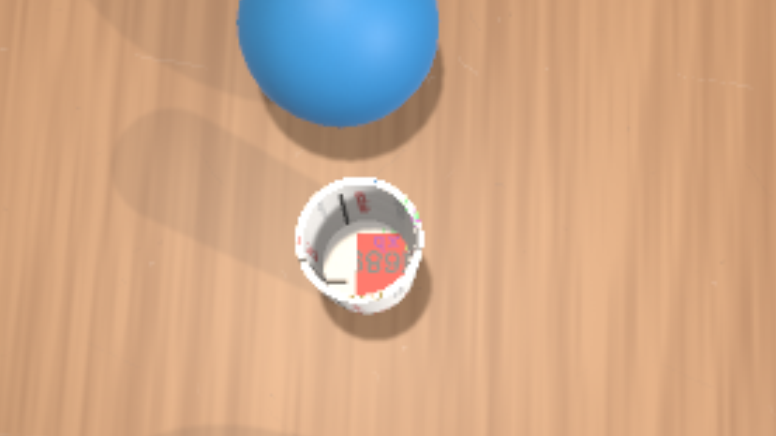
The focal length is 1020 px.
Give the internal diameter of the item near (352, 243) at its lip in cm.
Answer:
2.9
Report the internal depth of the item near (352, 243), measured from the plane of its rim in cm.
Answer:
3.8
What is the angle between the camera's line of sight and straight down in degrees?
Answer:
12
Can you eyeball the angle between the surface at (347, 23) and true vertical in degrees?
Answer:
67
